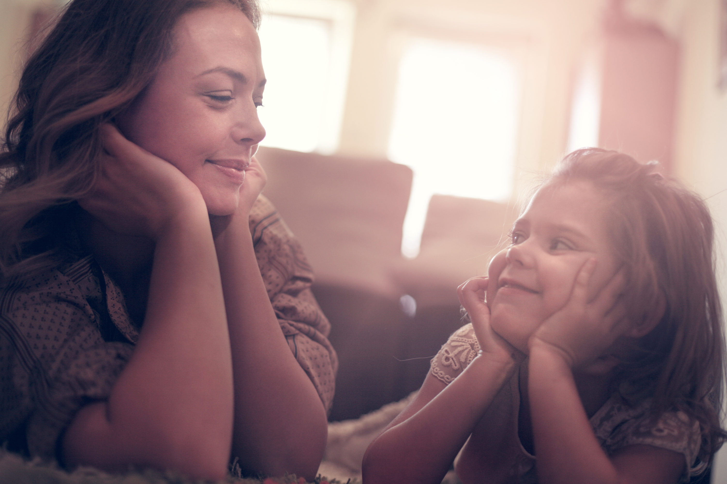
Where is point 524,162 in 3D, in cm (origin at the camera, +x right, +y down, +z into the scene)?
(106, -52, 320)

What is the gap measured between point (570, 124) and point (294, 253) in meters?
2.79

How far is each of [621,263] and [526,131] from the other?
2996 mm

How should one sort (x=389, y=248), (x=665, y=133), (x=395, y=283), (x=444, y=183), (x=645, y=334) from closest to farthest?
1. (x=645, y=334)
2. (x=395, y=283)
3. (x=389, y=248)
4. (x=665, y=133)
5. (x=444, y=183)

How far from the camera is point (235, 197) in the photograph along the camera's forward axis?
1.90 ft

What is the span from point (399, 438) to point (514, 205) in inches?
25.7

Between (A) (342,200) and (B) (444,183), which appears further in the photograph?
(B) (444,183)

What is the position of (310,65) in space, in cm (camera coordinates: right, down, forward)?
(-33, -111, 304)

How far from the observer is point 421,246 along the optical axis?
4.85 ft

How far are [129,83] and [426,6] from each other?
10.7ft

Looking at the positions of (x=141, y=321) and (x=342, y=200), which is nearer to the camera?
(x=141, y=321)

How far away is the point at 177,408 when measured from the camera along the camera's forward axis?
41cm

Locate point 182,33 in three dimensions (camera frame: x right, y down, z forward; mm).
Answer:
(-207, -239, 553)

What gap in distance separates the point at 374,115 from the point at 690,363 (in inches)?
118

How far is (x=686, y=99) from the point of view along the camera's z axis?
1.79m

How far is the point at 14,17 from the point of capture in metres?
2.63

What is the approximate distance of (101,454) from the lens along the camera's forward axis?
402mm

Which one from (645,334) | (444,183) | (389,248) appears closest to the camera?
(645,334)

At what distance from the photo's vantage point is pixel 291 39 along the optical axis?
208 centimetres

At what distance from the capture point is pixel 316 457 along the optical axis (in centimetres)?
57

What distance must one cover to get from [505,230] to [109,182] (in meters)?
0.58

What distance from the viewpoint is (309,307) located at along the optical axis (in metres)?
0.71

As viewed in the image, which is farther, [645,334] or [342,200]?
[342,200]
